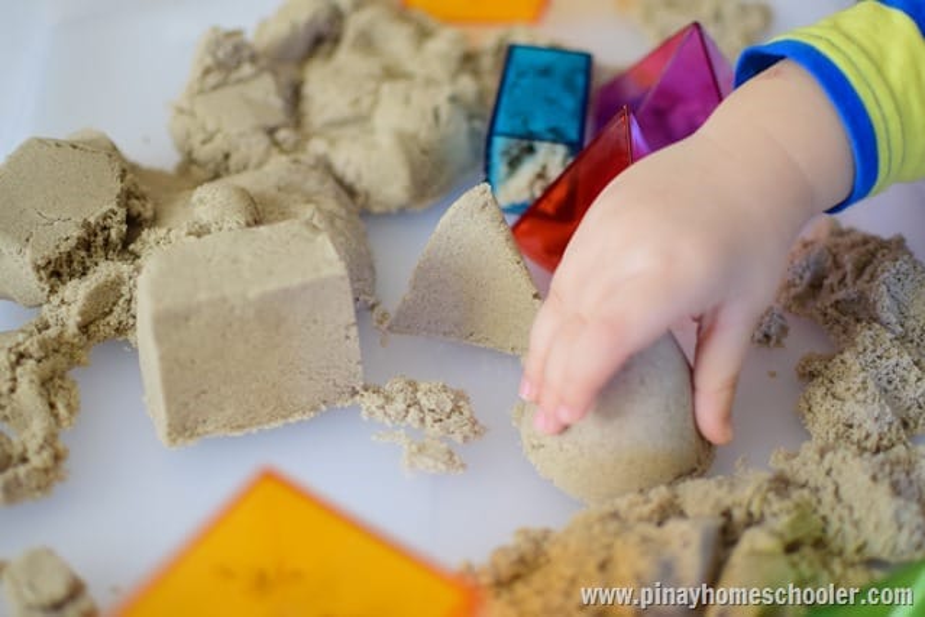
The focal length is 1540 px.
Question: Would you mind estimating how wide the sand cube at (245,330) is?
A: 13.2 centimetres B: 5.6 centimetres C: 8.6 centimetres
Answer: B

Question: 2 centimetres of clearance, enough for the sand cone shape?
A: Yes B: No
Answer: B

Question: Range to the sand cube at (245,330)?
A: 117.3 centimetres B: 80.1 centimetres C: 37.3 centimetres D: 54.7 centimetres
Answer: C

